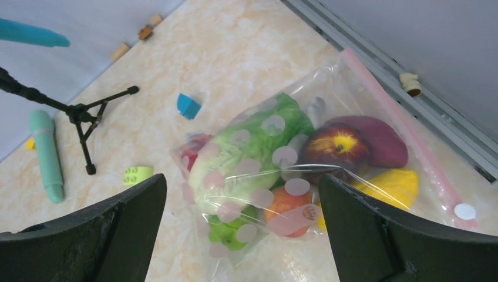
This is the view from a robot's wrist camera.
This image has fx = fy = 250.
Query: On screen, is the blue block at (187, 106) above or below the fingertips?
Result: above
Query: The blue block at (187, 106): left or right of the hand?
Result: left
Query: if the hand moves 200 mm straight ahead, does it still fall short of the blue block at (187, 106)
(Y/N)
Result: Y
